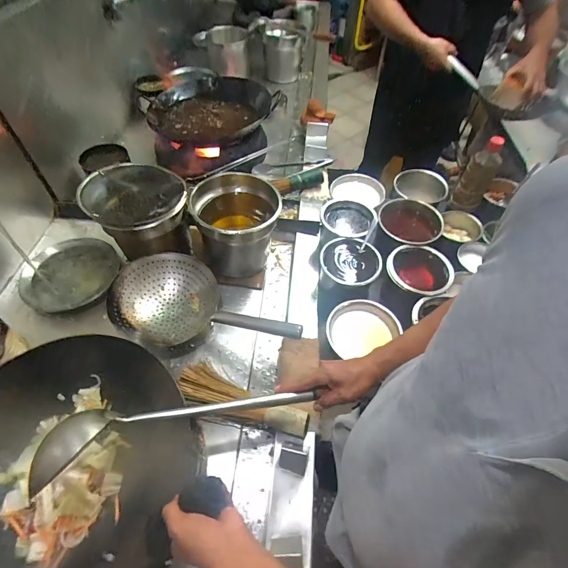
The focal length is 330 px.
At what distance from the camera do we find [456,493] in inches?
9.27

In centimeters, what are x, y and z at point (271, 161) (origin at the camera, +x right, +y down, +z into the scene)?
(-4.6, -46.0, 124.2)

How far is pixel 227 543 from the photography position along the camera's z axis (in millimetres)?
393

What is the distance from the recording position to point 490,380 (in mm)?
230

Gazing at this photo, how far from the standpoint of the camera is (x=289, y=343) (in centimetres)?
80.2

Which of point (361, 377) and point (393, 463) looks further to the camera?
point (361, 377)

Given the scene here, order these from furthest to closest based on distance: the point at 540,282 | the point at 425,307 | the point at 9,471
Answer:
1. the point at 425,307
2. the point at 9,471
3. the point at 540,282

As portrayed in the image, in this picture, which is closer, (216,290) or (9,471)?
(9,471)

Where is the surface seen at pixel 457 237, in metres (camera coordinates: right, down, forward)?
(0.530, -0.141, 1.006)

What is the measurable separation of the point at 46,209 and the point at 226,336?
732 millimetres

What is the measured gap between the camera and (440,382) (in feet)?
0.91

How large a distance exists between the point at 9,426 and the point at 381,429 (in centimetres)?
66.7

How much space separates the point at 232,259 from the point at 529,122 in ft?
3.52

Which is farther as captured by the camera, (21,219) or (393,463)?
(21,219)

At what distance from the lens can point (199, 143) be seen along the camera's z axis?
1.15m

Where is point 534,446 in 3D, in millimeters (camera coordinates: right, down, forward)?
(144, 93, 189)

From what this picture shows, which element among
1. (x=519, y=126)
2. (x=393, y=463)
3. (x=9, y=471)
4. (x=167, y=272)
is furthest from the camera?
(x=519, y=126)

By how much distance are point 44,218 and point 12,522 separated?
0.83 m

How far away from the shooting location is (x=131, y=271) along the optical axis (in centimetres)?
82.5

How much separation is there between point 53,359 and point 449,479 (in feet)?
2.26

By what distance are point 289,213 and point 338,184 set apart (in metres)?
0.19

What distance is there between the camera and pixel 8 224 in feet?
3.18

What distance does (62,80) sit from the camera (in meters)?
1.16
